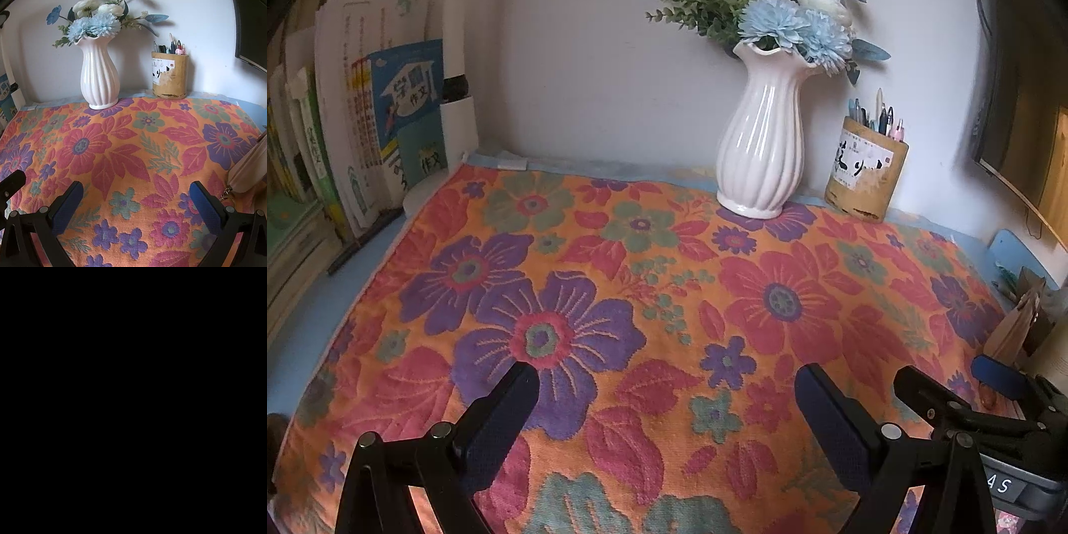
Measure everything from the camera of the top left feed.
1. Which has the larger distance to the camera, the point at x=63, y=188 or the point at x=145, y=135?
The point at x=145, y=135
2. Which one is more in the foreground, the point at x=117, y=252 or the point at x=110, y=101?
The point at x=117, y=252
3. How far away from the viewer does the point at x=178, y=95 sit? In mm, please.
297 mm
4. What's the straight distance from the point at x=178, y=95 over to the point at x=117, y=252? In mm, please.
330 mm
5. I'm checking: the point at x=141, y=96 further than 790 mm from the camera? Return a boolean.
False
6. does the camera sit more than 200 mm from the point at x=158, y=47
Return a boolean.
True
